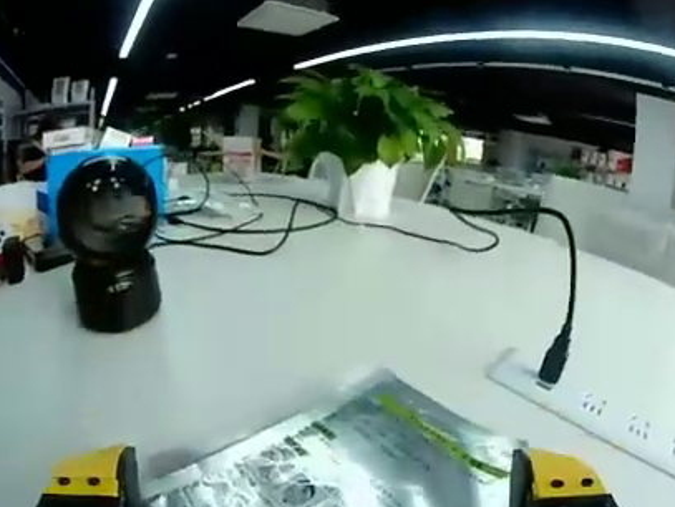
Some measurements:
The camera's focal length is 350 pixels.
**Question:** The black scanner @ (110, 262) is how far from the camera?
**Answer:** It's about 9 inches away.

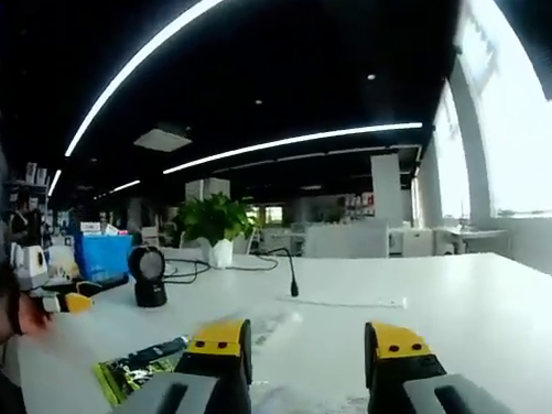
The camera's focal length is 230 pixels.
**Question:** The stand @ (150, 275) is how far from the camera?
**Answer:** It's about 18 inches away.

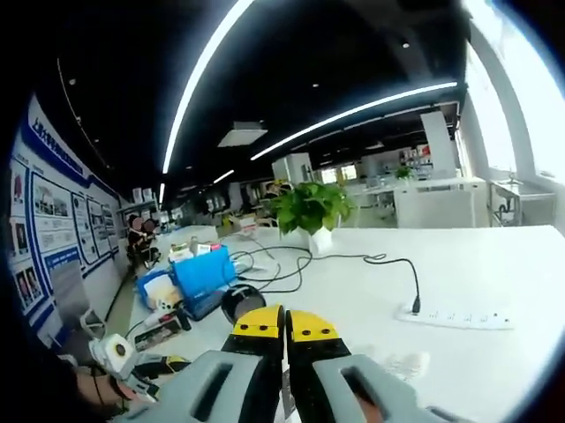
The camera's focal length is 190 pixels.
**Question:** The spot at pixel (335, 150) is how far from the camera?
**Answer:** It's about 218 inches away.

